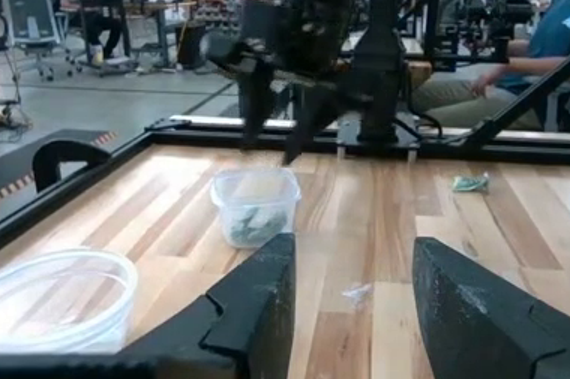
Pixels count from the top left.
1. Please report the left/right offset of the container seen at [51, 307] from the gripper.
Probably 0.224 m to the left.
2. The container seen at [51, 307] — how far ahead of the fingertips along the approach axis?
Looks like 0.231 m.
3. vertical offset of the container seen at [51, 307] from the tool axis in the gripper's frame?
It's 0.175 m down in the gripper's frame.
